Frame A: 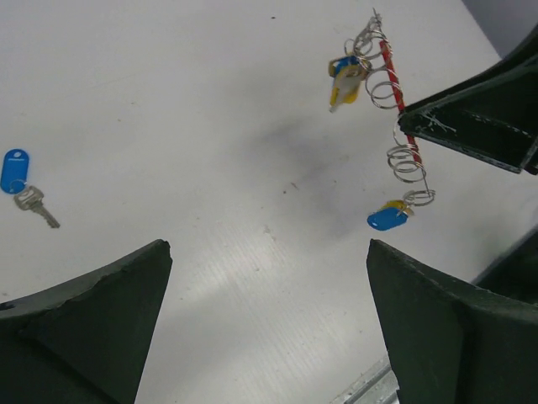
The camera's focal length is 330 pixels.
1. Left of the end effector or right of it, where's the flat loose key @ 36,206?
left
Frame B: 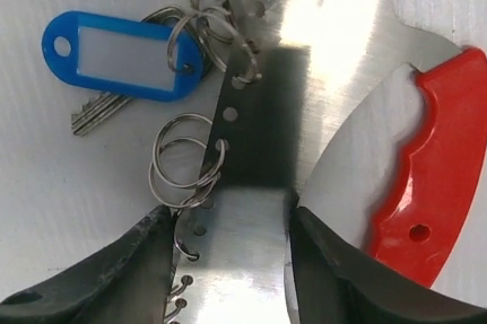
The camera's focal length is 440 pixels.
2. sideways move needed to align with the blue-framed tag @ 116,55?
3.5 centimeters to the left
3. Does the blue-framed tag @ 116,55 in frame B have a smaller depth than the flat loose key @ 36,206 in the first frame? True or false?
true
